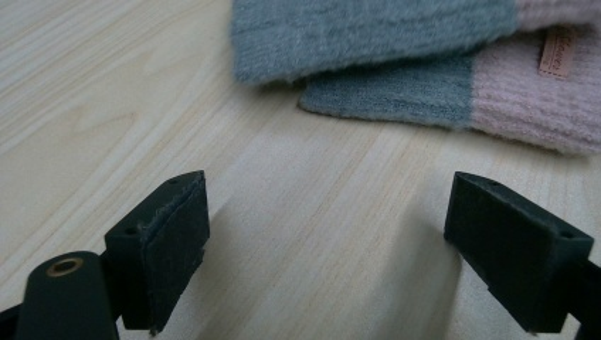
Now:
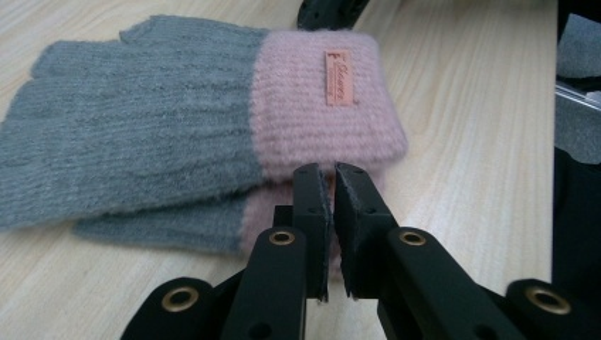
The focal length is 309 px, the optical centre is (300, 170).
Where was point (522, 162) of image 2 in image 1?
out of view
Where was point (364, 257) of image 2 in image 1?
on the gripper
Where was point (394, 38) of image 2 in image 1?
out of view
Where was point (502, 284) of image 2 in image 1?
out of view
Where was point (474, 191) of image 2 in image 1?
out of view
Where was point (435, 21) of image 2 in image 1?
out of view
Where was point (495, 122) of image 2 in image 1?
out of view
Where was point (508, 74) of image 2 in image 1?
out of view
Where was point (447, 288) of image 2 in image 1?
on the gripper
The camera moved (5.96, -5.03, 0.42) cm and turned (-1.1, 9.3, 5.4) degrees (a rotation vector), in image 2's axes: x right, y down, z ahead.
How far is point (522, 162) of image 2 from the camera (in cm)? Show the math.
In image 1: out of view, so can't triangulate
Estimated depth ~ 15.8 cm
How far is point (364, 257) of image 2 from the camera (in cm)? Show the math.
In image 1: it moves with the camera, so can't triangulate
Estimated depth ~ 7.3 cm
